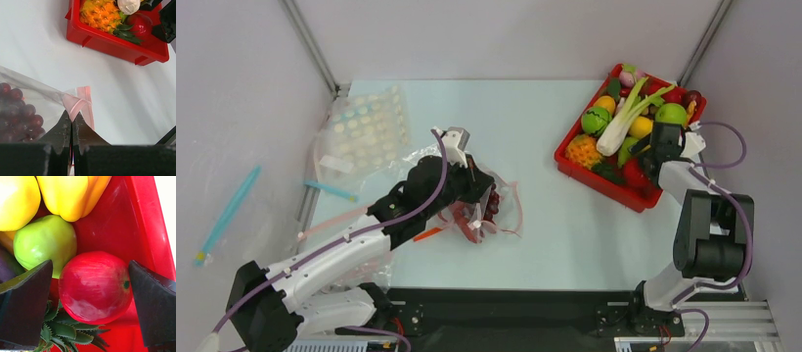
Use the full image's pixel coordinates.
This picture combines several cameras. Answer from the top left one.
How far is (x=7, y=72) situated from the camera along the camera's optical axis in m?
0.316

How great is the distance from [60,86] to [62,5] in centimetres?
22.0

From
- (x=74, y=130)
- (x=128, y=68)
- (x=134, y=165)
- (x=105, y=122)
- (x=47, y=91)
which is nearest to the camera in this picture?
(x=134, y=165)

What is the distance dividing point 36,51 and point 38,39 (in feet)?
0.100

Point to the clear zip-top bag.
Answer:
(18, 81)

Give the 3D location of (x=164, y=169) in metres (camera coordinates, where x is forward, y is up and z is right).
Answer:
(0.032, -0.015, 0.014)

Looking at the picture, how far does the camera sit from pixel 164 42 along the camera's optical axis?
47.8 centimetres

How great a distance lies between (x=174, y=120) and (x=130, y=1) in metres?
0.355

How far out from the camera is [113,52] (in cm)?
45.5

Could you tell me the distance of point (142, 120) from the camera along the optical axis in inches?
18.20

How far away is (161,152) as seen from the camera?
34 millimetres

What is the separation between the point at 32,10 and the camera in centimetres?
38.8

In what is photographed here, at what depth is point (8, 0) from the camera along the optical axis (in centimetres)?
36.3

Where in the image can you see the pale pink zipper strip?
[82,101]

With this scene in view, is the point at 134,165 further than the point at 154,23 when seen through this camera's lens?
No

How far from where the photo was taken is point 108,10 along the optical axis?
381 mm

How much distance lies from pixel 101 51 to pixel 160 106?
23.6 cm

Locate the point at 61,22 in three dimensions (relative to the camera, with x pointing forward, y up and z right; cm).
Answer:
(42.2, 15.9, -6.4)

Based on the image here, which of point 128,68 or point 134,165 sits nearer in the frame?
point 134,165
